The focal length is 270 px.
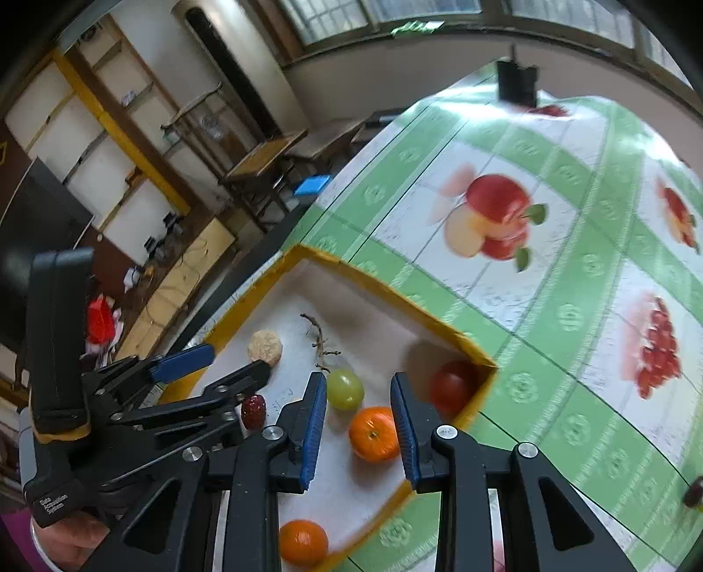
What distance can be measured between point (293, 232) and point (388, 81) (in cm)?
129.8

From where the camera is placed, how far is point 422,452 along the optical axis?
7.1 centimetres

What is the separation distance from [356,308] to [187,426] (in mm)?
148

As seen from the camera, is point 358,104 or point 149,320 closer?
point 358,104

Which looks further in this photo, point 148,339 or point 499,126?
point 148,339

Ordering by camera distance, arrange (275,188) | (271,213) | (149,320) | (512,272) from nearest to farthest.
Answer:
1. (512,272)
2. (275,188)
3. (149,320)
4. (271,213)

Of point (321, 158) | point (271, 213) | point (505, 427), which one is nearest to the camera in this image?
point (505, 427)

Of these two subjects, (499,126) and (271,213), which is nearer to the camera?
(499,126)

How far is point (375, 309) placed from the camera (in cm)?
20.4

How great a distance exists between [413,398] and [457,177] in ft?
0.651

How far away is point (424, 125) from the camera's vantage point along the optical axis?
0.234 meters

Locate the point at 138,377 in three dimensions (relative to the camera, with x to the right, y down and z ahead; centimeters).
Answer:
(-14.4, 4.4, 13.6)

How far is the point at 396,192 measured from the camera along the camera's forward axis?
22.7 centimetres

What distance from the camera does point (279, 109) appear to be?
127.7 cm

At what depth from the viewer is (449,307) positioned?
192mm

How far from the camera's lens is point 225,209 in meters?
1.727

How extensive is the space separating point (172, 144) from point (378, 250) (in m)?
1.799

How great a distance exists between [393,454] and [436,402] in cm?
3.9

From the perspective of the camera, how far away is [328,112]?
1347 millimetres

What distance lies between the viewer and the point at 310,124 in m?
1.507

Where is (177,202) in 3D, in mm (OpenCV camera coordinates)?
(-1176, -729, 1418)

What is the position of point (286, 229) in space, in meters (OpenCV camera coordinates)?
(-0.079, -0.097, 0.303)

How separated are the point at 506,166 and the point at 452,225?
8.4 cm
